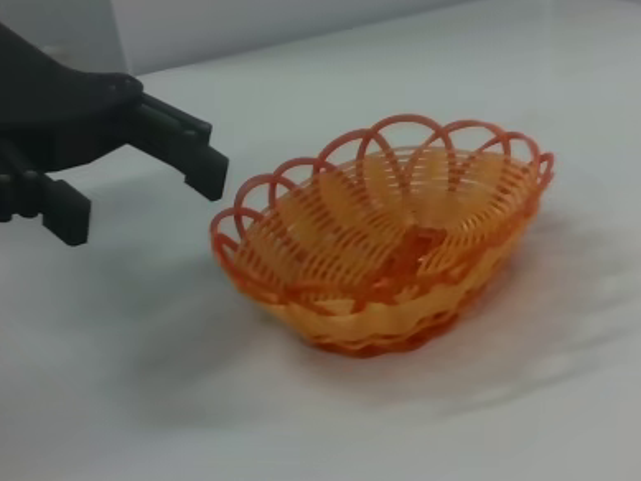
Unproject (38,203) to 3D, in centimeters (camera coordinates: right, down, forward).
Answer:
(-11.0, -1.4, 39.0)

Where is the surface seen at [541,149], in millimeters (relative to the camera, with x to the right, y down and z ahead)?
(127, -52, 576)

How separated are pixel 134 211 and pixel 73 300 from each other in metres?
0.107

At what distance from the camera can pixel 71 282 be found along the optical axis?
0.499m

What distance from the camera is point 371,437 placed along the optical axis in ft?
1.141

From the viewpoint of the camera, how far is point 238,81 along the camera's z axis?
800mm

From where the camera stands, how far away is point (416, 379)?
0.377 m

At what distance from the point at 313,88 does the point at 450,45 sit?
0.128 m

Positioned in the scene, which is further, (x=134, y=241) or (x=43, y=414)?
(x=134, y=241)

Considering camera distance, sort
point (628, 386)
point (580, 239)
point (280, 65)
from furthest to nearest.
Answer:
1. point (280, 65)
2. point (580, 239)
3. point (628, 386)

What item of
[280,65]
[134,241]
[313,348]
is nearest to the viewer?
[313,348]

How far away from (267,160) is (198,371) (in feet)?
0.796

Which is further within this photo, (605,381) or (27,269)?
(27,269)

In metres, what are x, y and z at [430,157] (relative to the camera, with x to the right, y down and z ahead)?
(0.053, -0.040, 0.478)

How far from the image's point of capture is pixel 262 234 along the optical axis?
1.477 feet

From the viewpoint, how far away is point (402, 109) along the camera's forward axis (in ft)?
2.226

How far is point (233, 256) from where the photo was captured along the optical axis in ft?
1.410

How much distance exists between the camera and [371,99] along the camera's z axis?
70.8cm

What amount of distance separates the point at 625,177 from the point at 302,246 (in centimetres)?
18.1

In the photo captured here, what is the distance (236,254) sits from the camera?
1.411 feet

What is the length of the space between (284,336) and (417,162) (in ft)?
0.381

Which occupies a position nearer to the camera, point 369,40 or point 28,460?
point 28,460

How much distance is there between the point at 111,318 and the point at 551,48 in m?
0.441
